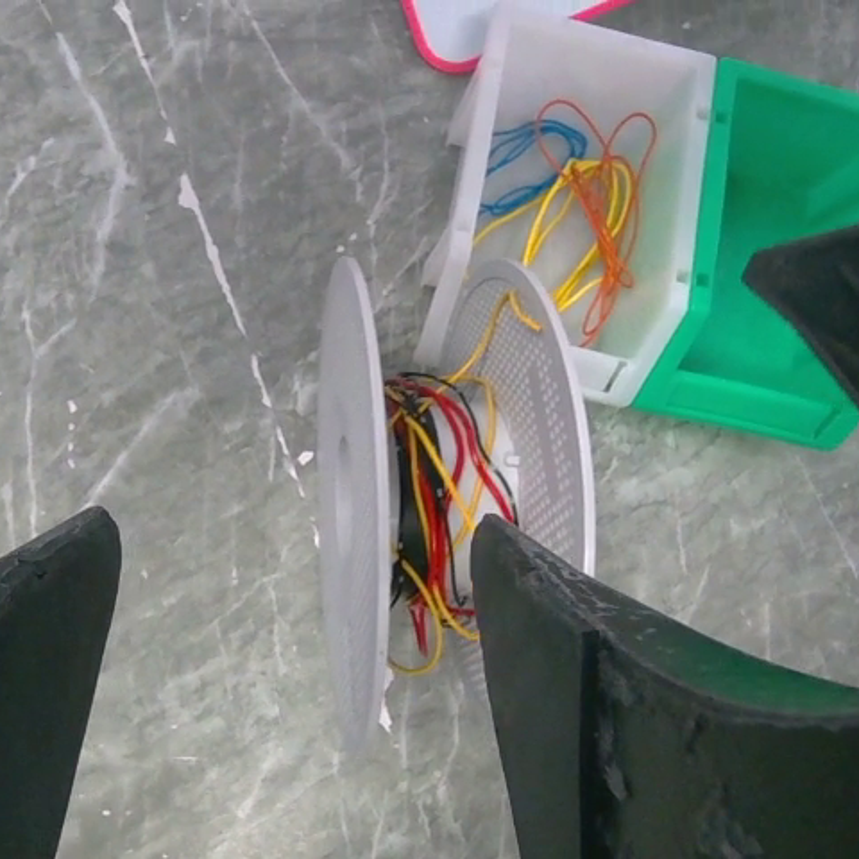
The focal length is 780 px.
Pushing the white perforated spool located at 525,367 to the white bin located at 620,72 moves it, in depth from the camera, farther
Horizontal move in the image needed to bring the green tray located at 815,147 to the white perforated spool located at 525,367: left.
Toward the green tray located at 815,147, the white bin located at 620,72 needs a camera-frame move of 121 millimeters right, 30 millimeters down and 25 millimeters forward.
